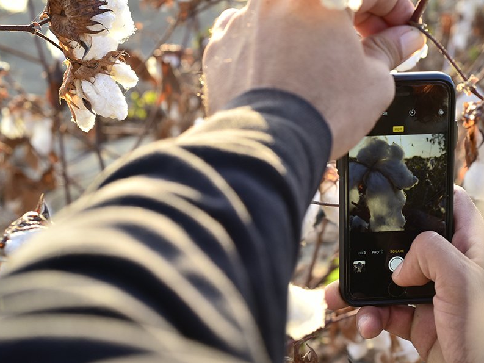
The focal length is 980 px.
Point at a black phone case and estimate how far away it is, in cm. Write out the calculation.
Pixel: (344, 199)
Edges: (355, 304), (440, 74)
Apparent size = sqrt((440 - 355)^2 + (304 - 74)^2) = 245 px
Physical size: about 14.6 cm
Distance from the camera = focal length * physical size / apparent size = 980 * 14.6 / 245 = 58.4 cm
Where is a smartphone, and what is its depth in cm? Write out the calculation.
Pixel: (397, 190)
Edges: (364, 304), (432, 72)
Apparent size = sqrt((432 - 364)^2 + (304 - 72)^2) = 242 px
Physical size: about 14.4 cm
Distance from the camera = focal length * physical size / apparent size = 980 * 14.4 / 242 = 58.3 cm
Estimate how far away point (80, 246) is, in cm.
34.6
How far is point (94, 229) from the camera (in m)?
0.350
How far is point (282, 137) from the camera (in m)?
0.388
